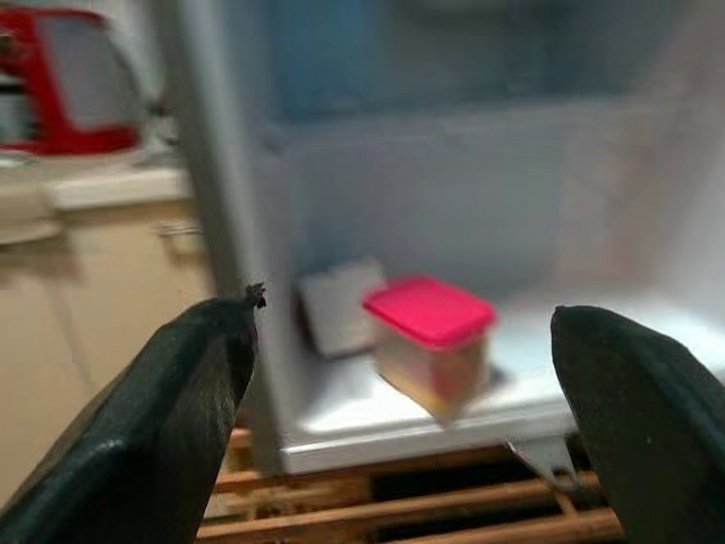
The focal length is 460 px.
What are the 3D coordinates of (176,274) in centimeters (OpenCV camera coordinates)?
(-29.6, 0.4, 70.9)

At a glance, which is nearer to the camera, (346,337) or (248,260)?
(248,260)

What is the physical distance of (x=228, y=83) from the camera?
9.31 inches

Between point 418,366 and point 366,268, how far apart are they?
0.10m

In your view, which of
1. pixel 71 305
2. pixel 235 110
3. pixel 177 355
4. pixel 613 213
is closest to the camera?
pixel 177 355

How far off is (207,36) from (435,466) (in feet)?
1.00

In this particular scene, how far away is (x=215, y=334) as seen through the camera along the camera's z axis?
7.8 centimetres

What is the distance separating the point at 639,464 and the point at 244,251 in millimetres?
233

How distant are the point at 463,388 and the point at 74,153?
2.866 feet

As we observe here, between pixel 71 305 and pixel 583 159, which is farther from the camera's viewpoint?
pixel 71 305

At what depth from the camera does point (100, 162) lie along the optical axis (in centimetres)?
73.2

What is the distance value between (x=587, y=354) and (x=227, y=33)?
9.24 inches

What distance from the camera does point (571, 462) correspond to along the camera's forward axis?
312 mm

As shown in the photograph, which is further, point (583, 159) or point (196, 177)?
point (583, 159)

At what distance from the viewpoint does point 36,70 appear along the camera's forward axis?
32.76 inches

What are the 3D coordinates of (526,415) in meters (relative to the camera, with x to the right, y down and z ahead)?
(0.112, 0.101, 0.323)

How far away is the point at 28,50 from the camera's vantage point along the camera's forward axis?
2.703 ft

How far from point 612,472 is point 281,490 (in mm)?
283

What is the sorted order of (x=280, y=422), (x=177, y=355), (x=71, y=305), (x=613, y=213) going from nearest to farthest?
1. (x=177, y=355)
2. (x=280, y=422)
3. (x=613, y=213)
4. (x=71, y=305)

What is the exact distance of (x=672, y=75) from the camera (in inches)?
14.19

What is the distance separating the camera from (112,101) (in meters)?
0.86

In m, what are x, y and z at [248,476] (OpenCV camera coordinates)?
(-0.081, 0.139, 0.312)

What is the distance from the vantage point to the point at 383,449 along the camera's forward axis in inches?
12.34
